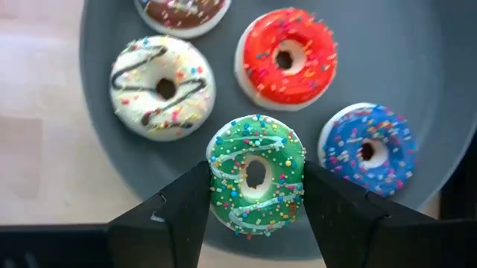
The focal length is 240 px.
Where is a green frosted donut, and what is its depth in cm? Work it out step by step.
Location: (256, 211)
Edge pixels: (256, 115), (256, 234)
Size in the image = 234 - 115 = 119 px
Actual size ≈ 4.9 cm
Depth = focal length * actual size / size in the image = 240 * 4.9 / 119 = 9.9 cm
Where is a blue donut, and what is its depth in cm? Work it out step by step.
Location: (367, 144)
Edge pixels: (326, 124), (414, 166)
Size in the image = sqrt((414 - 326)^2 + (166 - 124)^2) = 98 px
Actual size ≈ 4.8 cm
Depth = focal length * actual size / size in the image = 240 * 4.8 / 98 = 11.8 cm
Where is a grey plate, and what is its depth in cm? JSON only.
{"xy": [408, 56], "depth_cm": 13.2}
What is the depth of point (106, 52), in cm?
11.5
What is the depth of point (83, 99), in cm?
12.8
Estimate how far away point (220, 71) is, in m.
0.127
